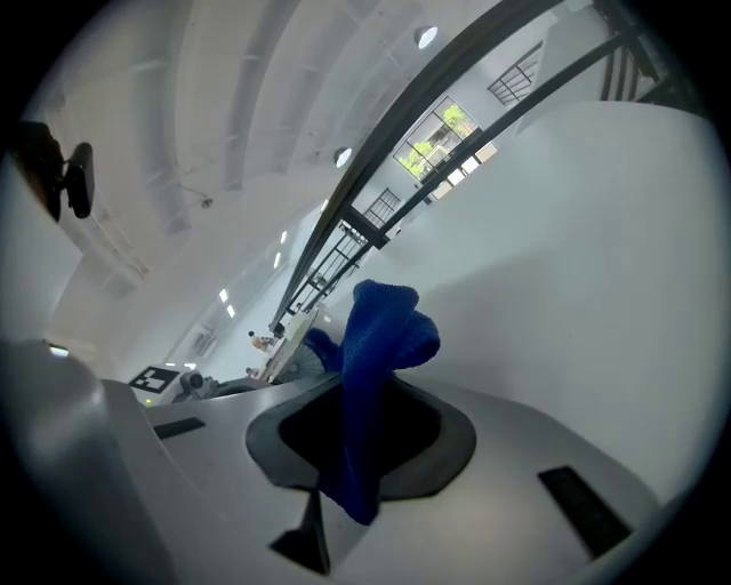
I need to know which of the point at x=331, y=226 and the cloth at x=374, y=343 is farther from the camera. The point at x=331, y=226
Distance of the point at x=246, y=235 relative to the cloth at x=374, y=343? About 15.3 feet
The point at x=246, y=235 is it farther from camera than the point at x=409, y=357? Yep
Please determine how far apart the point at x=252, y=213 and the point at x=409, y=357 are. About 15.3 feet
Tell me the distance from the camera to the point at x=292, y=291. About 4.7 feet
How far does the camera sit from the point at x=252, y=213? About 11.4 feet
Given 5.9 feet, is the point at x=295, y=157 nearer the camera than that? Nope
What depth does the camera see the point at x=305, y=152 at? About 12.6 feet
